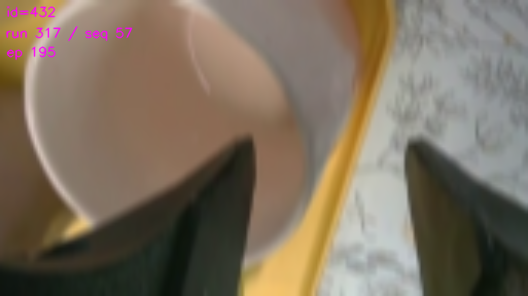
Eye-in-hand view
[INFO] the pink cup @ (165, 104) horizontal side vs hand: Left.
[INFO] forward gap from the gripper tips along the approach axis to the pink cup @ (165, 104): 4.1 centimetres.
